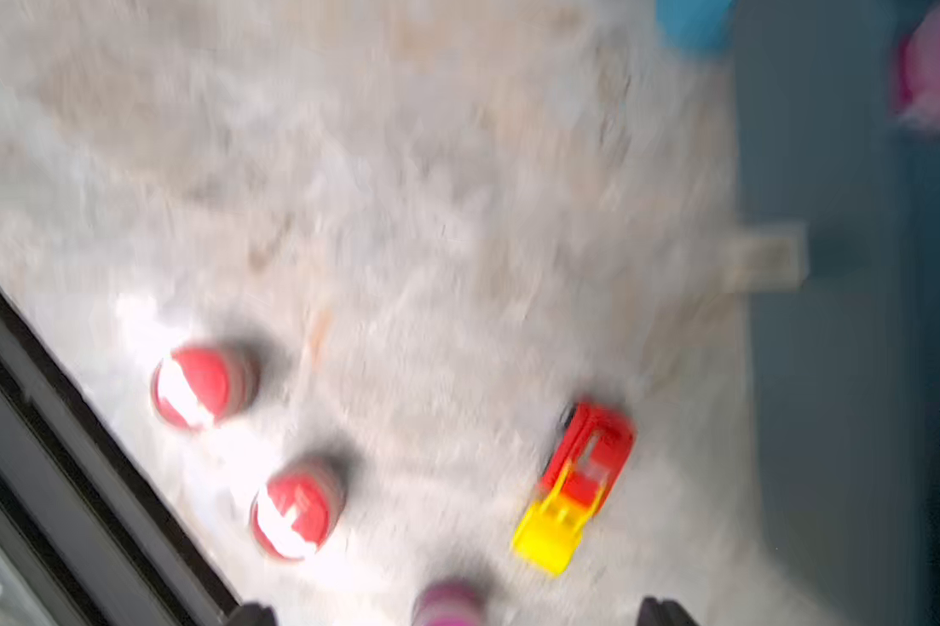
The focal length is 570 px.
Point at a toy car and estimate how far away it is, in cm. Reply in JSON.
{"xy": [596, 443], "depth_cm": 24.2}
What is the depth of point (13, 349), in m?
0.262
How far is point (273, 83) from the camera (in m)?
0.270
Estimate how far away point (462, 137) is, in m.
0.271
